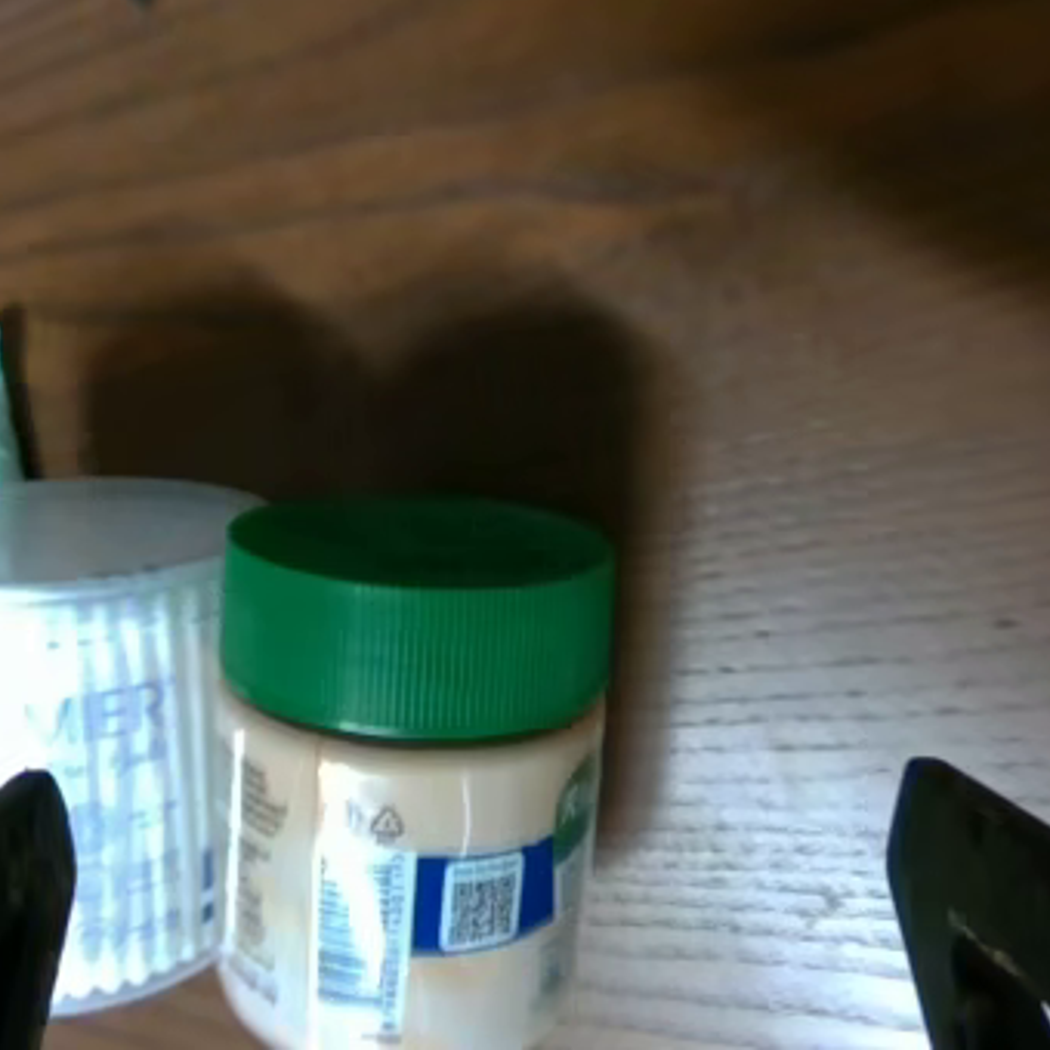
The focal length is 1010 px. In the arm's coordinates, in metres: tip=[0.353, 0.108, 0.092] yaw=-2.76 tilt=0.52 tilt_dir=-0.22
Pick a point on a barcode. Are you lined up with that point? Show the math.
Barcode: pixel (483, 881)
Where the gripper would land: (702, 606)
Error right in the picture ~ -0.020 m
Error up in the picture ~ -0.032 m
Picture right, in the arm's axes = (cos(yaw), sin(yaw)) = (cos(-2.76), sin(-2.76)) = (-0.928, -0.372)
Picture up, in the arm's axes = (-sin(yaw), cos(yaw)) = (0.372, -0.928)
Move = error right * picture right + error up * picture up = -0.020 * (-0.928, -0.372) + (-0.032) * (0.372, -0.928) = (0.007, 0.037) m
Goal = tip + move = (0.353, 0.108) + (0.007, 0.037) = (0.360, 0.145) m
Length of the move = sqrt(0.007**2 + 0.037**2) = 0.038 m
Lined up (within 0.02 m)? 0.038 >= 0.02, so no
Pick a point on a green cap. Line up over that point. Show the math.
Green cap: pixel (415, 628)
Where the gripper would land: (702, 606)
Error right in the picture ~ -0.028 m
Error up in the picture ~ 0.008 m (measured parallel to the ground, though from here the point appears below the landing spot)
Picture right, in the arm's axes = (cos(yaw), sin(yaw)) = (cos(-2.76), sin(-2.76)) = (-0.928, -0.372)
Picture up, in the arm's axes = (-sin(yaw), cos(yaw)) = (0.372, -0.928)
Move = error right * picture right + error up * picture up = -0.028 * (-0.928, -0.372) + 0.008 * (0.372, -0.928) = (0.029, 0.003) m
Goal = tip + move = (0.353, 0.108) + (0.029, 0.003) = (0.382, 0.111) m
Length of the move = sqrt(0.029**2 + 0.003**2) = 0.029 m
Lined up to begin with (within 0.02 m)? 0.029 >= 0.02, so no
